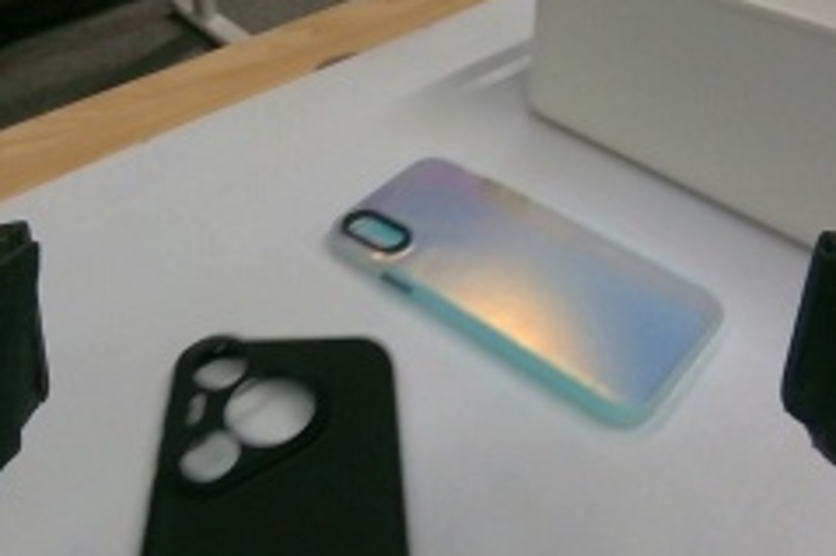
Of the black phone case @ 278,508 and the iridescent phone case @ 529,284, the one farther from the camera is the iridescent phone case.
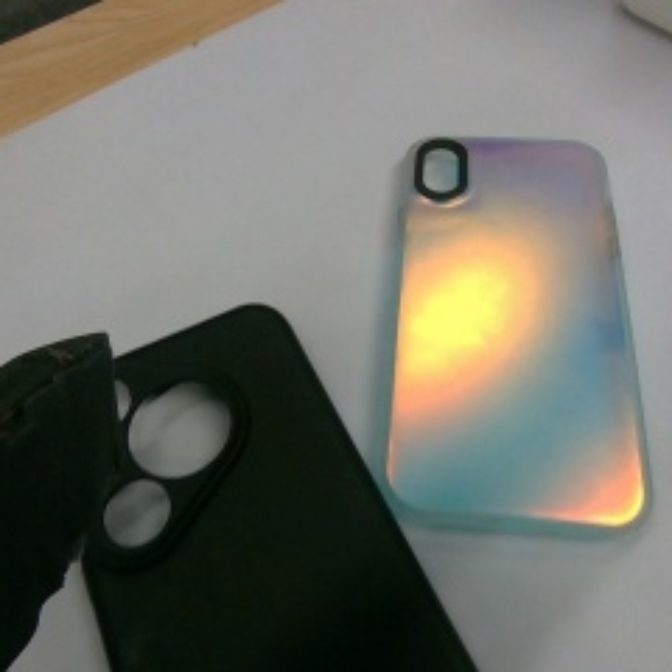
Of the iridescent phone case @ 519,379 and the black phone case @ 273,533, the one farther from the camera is the iridescent phone case.
